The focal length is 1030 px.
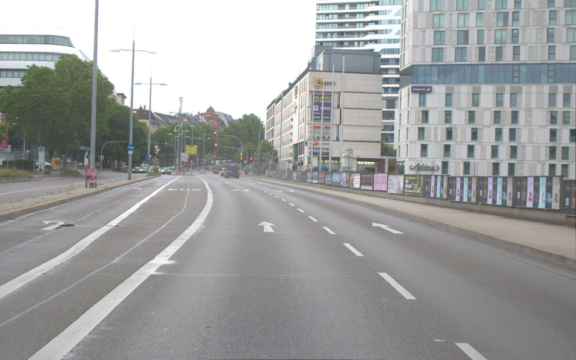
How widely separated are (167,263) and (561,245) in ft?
27.4

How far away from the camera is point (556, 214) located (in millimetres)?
27549

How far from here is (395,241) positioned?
899 inches

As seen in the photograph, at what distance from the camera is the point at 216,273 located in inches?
612

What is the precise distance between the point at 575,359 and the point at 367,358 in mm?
1794

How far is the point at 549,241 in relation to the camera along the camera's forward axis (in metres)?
22.0

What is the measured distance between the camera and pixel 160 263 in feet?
56.4

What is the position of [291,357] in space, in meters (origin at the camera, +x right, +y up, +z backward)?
(0.04, -1.50, -8.59)

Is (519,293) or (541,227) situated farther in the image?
(541,227)

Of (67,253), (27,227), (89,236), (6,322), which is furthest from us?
(27,227)

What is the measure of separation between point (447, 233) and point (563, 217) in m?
3.07

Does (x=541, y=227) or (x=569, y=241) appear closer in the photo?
(x=569, y=241)

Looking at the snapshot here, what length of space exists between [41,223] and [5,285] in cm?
1494

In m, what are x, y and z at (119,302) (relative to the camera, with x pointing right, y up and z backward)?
(-1.92, -1.45, -11.88)

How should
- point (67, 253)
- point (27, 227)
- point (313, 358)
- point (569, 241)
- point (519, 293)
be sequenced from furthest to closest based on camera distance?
1. point (27, 227)
2. point (569, 241)
3. point (67, 253)
4. point (519, 293)
5. point (313, 358)

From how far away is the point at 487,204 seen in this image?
33980 millimetres

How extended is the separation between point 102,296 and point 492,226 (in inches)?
667

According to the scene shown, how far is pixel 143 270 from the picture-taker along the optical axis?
15.8m

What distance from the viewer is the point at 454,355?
8.80 m

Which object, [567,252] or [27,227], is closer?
[567,252]

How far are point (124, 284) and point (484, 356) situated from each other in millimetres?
6274

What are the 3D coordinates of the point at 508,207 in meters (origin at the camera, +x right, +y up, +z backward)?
(6.84, -0.96, -31.61)

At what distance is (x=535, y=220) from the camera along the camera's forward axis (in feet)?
95.8
